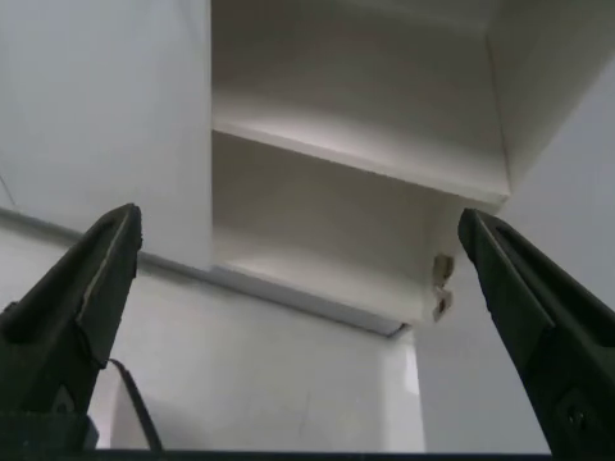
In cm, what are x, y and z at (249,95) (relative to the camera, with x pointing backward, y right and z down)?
(-57.4, -8.2, -18.8)

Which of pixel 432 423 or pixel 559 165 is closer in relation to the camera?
pixel 559 165

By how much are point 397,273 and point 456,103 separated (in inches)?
11.73

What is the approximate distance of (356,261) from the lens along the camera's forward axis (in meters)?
0.763

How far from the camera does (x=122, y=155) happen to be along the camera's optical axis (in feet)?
1.943

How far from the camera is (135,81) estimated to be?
48.9cm

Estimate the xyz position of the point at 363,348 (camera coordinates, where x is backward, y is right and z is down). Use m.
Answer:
(-0.771, 0.099, 0.215)

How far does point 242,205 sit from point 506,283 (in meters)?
0.727

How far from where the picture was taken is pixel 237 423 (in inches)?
26.09

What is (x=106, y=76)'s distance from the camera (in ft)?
1.618

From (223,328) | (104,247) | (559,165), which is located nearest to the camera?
(104,247)

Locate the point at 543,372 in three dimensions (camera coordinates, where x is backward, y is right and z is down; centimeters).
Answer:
(-9.0, 4.8, 2.9)

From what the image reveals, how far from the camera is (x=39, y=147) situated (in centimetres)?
62.2

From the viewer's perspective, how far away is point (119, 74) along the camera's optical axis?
0.487 meters

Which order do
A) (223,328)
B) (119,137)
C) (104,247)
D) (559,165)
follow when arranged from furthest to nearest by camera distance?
(223,328) → (119,137) → (559,165) → (104,247)

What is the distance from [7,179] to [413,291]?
753mm

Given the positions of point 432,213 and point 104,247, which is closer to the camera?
point 104,247

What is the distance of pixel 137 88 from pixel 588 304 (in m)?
0.522

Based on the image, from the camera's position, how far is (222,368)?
712 millimetres

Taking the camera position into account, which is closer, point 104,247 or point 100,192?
point 104,247

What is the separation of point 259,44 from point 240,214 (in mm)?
302

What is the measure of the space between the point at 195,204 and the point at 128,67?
223 millimetres

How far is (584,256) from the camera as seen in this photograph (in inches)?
14.73
